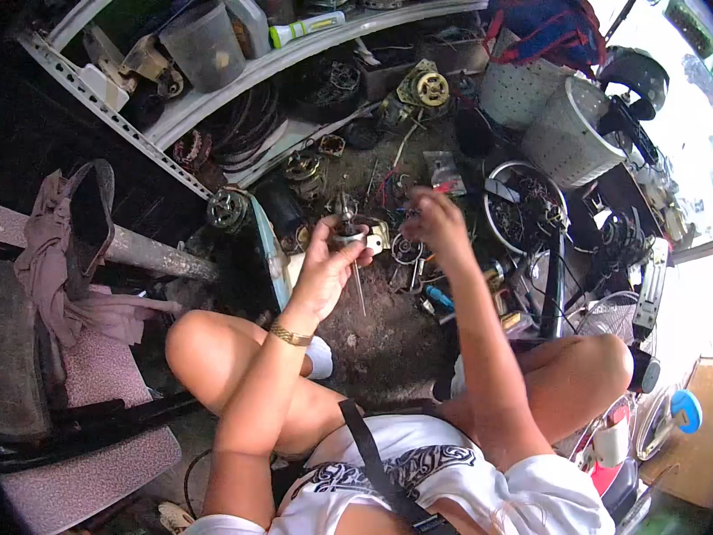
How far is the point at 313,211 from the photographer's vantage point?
77.5 cm

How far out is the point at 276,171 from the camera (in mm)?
798

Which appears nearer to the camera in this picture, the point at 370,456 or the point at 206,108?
the point at 370,456

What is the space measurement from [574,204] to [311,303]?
2.945ft

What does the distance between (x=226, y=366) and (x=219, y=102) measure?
51.4 centimetres

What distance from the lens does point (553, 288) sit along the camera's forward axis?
1.827 ft

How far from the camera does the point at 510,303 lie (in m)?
0.724

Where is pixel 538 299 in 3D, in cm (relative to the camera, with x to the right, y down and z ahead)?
(54.3, 9.6, 69.2)

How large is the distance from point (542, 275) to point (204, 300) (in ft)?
3.505

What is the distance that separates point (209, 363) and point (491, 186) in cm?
77.5

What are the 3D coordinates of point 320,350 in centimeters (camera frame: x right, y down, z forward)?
(-9.1, 20.5, 66.2)

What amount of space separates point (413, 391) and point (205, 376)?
589mm

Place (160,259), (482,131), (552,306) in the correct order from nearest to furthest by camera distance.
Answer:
(160,259)
(552,306)
(482,131)

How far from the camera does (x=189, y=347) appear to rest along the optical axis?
0.313 metres

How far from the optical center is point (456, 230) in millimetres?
368

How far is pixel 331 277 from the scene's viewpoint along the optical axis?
0.333m

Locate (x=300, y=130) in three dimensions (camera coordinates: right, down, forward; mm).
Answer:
(-180, -439, 795)

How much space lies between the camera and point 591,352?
0.284 meters

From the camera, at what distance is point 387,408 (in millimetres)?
710

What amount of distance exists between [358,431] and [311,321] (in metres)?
0.151

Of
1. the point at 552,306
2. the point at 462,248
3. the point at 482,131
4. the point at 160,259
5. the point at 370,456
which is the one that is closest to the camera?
the point at 370,456

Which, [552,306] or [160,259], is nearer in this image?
[160,259]
